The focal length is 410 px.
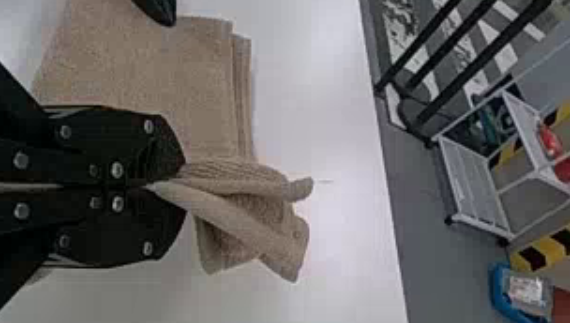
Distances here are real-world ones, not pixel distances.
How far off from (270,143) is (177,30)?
153mm

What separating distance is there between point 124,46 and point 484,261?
1.929 meters

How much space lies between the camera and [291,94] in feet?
1.644

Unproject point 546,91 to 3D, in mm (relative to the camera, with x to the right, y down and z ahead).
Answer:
(1402, -380, 2067)

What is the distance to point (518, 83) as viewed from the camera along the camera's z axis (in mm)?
2256

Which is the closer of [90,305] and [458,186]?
[90,305]

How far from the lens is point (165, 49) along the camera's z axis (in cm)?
42.3

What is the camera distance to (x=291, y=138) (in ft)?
1.484

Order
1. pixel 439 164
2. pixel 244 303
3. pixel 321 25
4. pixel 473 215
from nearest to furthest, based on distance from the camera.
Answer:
pixel 244 303 < pixel 321 25 < pixel 473 215 < pixel 439 164

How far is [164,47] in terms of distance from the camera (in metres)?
0.423

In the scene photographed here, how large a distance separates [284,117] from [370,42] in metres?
2.421

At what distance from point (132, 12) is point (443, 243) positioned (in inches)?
67.30

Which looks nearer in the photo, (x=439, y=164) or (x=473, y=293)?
(x=473, y=293)

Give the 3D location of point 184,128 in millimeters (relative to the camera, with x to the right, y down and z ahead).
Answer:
(-86, -28, 369)

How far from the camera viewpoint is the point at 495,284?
1730mm

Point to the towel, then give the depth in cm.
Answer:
[147, 74], 39.4 cm

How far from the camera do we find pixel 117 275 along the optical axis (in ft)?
0.916

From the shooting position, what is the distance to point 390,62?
2.678m
